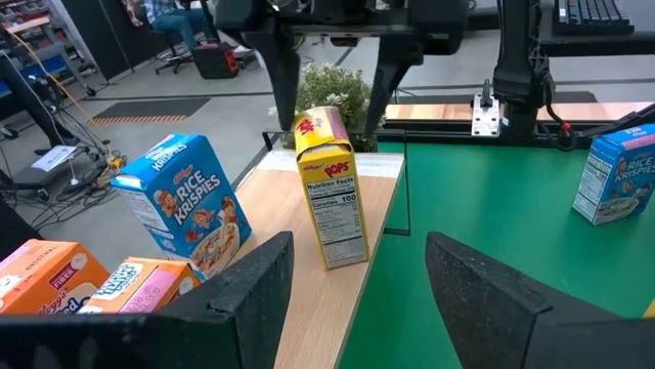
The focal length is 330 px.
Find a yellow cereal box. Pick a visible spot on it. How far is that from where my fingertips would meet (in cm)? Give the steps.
Where the fingertips would meet: pixel (361, 245), depth ≈ 11.0 cm
Yellow cereal box: pixel (323, 148), depth ≈ 23.5 cm
Forward = object depth − fingertip depth = 23.5 − 11.0 = 12.5 cm
Right of the fingertips ≈ -1.5 cm
Down from the fingertips ≈ -4.7 cm
Total distance = √(forward² + right² + down²) = √(12.5² + (-1.5)² + (-4.7)²) = 13.4 cm
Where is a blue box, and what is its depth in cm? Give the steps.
Location: (171, 183)
Opposite edges: (152, 235), (225, 178)
Span in pixels = √((225 − 152)² + (235 − 178)²) = 93 px
Physical span ≈ 7.9 cm
Depth = focal length × physical span ÷ span in pixels = 330 × 7.9 ÷ 93 = 28.0 cm
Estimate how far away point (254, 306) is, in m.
0.069
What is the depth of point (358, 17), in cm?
24.1
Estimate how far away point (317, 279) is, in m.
0.296
